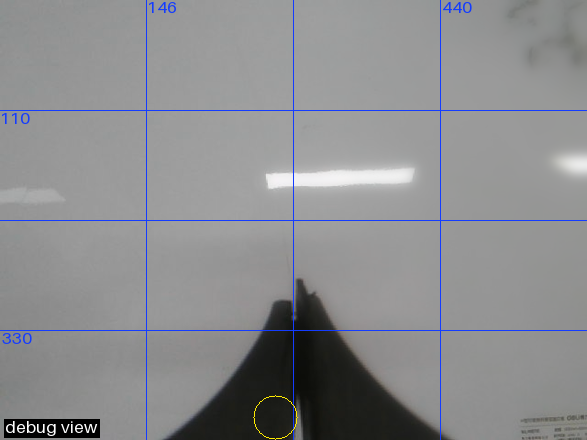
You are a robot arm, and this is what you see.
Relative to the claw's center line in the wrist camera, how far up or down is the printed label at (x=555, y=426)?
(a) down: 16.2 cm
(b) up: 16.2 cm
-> (a)
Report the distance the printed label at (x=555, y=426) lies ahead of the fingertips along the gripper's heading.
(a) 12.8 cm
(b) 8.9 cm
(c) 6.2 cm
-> (a)
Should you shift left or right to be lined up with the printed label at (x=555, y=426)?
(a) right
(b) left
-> (a)
